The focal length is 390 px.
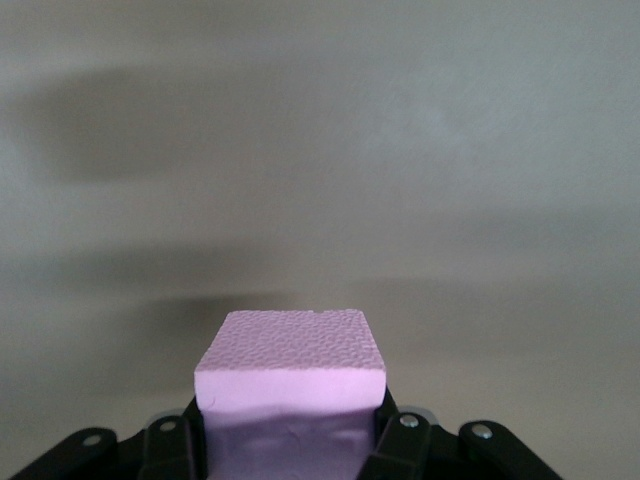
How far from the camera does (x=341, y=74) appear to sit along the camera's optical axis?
0.962 ft

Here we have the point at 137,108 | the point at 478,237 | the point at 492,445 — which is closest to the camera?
the point at 492,445

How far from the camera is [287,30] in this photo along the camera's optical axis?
28.7cm

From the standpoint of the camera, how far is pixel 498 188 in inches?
12.24

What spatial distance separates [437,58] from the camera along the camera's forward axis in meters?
0.296

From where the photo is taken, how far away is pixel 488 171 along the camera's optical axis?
12.16 inches

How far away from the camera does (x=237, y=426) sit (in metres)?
0.115

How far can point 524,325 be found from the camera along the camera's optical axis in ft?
1.075

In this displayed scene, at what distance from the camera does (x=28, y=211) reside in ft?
0.960

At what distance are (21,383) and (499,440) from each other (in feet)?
1.190

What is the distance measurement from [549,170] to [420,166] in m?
0.107

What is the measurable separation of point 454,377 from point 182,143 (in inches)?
11.58

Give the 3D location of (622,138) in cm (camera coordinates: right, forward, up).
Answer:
(24.3, 31.1, 8.4)

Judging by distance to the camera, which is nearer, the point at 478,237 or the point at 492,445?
the point at 492,445

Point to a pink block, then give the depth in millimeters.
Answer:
(290, 385), 114 millimeters

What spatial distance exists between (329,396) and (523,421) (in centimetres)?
30.7

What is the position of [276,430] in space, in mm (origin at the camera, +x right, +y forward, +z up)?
(-14, 116, -57)

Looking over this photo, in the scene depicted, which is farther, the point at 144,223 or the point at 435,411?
the point at 435,411
